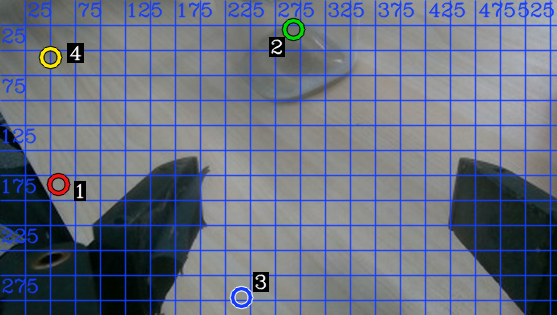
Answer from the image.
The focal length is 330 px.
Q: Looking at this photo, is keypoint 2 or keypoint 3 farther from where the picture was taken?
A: Keypoint 2.
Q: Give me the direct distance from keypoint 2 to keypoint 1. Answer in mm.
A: Approx. 178 mm.
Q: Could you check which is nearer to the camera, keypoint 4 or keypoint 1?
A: Keypoint 1.
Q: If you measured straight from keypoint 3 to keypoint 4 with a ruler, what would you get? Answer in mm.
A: Approx. 232 mm.
